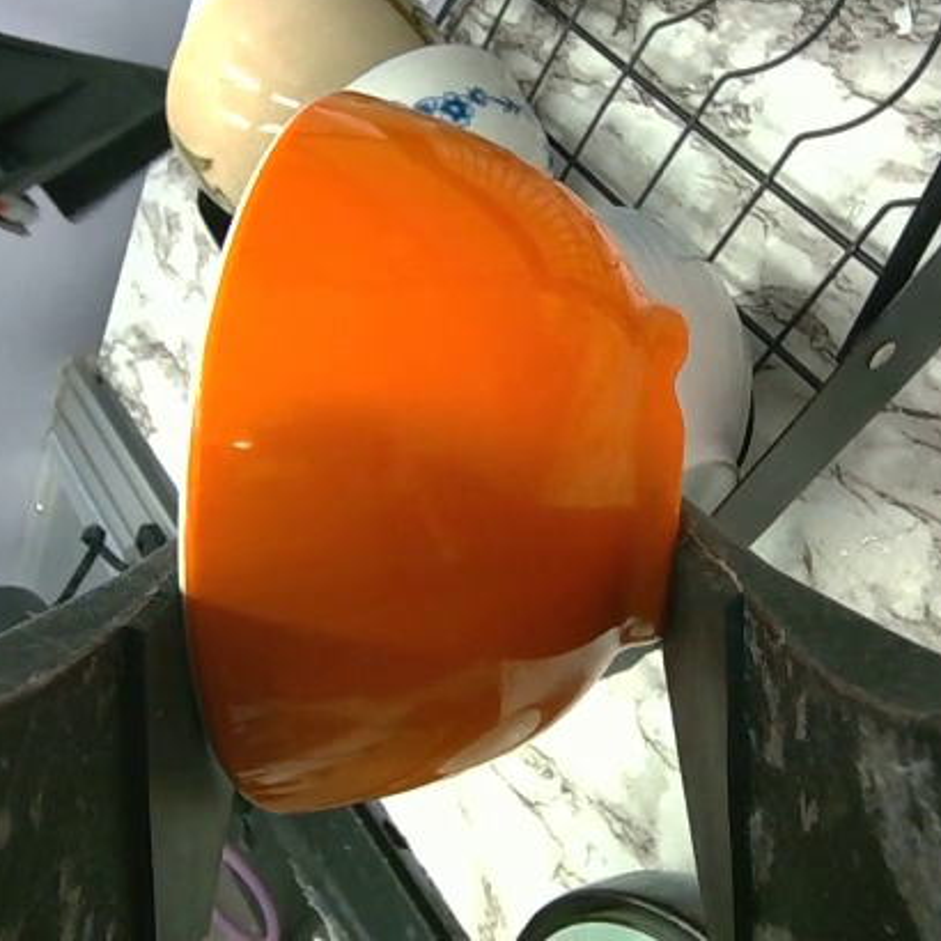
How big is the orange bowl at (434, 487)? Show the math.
Physical size ≈ 9.0 cm
Edges: (390, 791), (483, 142)
Apparent size = √((483 - 390)² + (791 - 142)²) = 656 px
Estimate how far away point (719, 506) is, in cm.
23.1
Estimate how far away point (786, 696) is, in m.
0.08
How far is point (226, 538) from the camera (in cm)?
9.7
